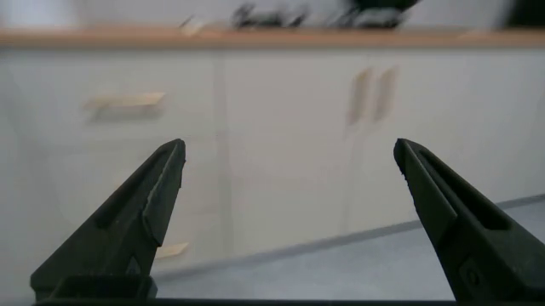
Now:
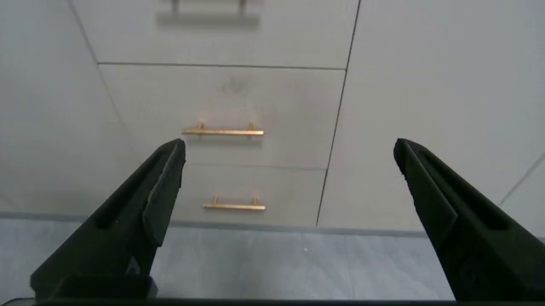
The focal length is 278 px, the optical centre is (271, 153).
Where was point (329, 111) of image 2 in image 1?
[223, 165]
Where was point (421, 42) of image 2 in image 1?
[266, 118]
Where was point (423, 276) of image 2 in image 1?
[320, 280]
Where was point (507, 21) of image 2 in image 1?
[306, 104]
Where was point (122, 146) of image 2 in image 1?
[57, 218]
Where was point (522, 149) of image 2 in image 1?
[347, 172]
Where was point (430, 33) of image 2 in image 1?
[270, 113]
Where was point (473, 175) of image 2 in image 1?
[329, 195]
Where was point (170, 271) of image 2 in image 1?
out of view
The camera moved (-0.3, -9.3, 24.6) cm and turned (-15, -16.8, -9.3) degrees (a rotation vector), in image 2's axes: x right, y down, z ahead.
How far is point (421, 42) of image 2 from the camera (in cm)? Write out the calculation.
Same point in image 1: (266, 118)
Lens distortion: small
Without the rotation = (266, 118) rotated by (15, 16.8, 9.3) degrees = (365, 43)
Parallax in x = 365 - 421 = -56 px
Pixels from centre = 365 - 271 = 94 px
Depth = (focal length * move right - pixels from centre * move ahead) / parallax = (278 * (-0.3) - 94 * 24.6) / (-56) = (-83.4 - 2312.4) / (-56) = -2395.8 / (-56) = 42.8 cm
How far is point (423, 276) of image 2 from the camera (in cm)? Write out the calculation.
Same point in image 1: (320, 280)
Lens distortion: small
Without the rotation = (320, 280) rotated by (15, 16.8, 9.3) degrees = (387, 219)
Parallax in y = 219 - 276 = -57 px
Pixels from centre = 219 - 153 = 66 px
Depth = (focal length * move down - pixels from centre * move ahead) / parallax = (278 * (-9.3) - 66 * 24.6) / (-57) = (-2585.4 - 1623.6) / (-57) = -4209 / (-57) = 73.8 cm
